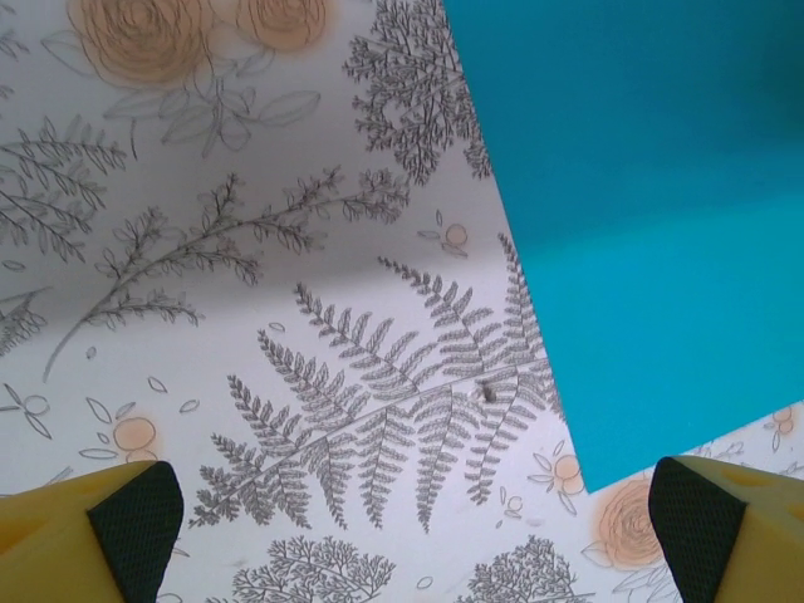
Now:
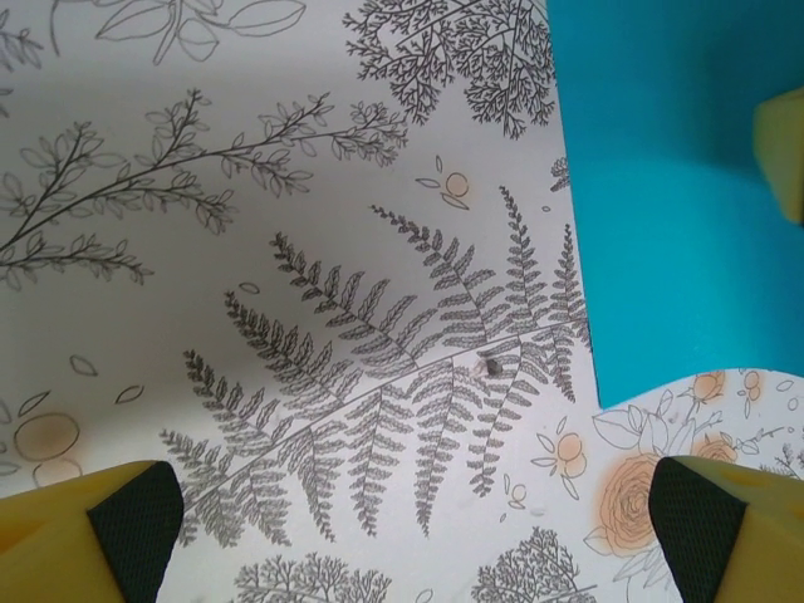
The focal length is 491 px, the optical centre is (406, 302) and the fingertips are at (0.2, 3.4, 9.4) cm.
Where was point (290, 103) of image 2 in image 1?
[308, 177]
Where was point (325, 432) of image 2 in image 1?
[339, 442]
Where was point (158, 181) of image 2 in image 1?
[207, 246]
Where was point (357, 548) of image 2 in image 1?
[366, 536]
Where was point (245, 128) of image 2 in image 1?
[272, 201]
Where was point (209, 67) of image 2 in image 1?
[243, 154]
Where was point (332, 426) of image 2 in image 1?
[344, 437]
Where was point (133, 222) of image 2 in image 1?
[190, 279]
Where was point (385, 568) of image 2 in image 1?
[390, 555]
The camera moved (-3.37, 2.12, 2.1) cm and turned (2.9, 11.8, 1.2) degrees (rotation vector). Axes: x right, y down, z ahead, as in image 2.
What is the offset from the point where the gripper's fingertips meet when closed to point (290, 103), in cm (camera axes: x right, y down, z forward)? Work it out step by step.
In image 1: (308, 177)
Lens distortion: small
With the camera's turn undone = (308, 177) rotated by (-2.9, -11.8, -1.2) degrees = (196, 199)
Shift in y = 199 - 103 = 96 px
Pixels from centre = 199 - 302 = -103 px
Depth = (focal length * move down - pixels from centre * move ahead) / shift = (491 * 2.12 - (-103) * 2.1) / 96 = (1040.92 - (-216.3)) / 96 = 1257.22 / 96 = 13.1 cm
Right of the camera = (x - centre x) * depth / focal length = (290 - 406) * 13.1 / 491 = -3.1 cm
Down from the camera = (y - centre y) * depth / focal length = (103 - 302) * 13.1 / 491 = -5.3 cm
Offset = (right, down, depth) - fingertips = (-3.1, -5.3, 13.1) - (0.2, 3.4, 9.4) = (-3.3, -8.7, 3.7) cm
Is that point where the fingertips would close? no
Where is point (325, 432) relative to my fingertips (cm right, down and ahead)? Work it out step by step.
In image 1: (339, 442)
Lens distortion: small
With the camera's turn undone = (339, 442) rotated by (-2.9, -11.8, -1.2) degrees = (233, 480)
Shift in x = 233 - 325 = -92 px
Pixels from centre = 233 - 406 = -173 px
Depth = (focal length * move right - pixels from centre * move ahead) / shift = (491 * (-3.37) - (-173) * 2.1) / (-92) = (-1654.67 - (-363.3)) / (-92) = -1291.37 / (-92) = 14.0 cm
Right of the camera = (x - centre x) * depth / focal length = (325 - 406) * 14.0 / 491 = -2.3 cm
Down from the camera = (y - centre y) * depth / focal length = (432 - 302) * 14.0 / 491 = 3.7 cm
Offset = (right, down, depth) - fingertips = (-2.3, 3.7, 14.0) - (0.2, 3.4, 9.4) = (-2.5, 0.3, 4.6) cm
Is that point where the fingertips would close? no
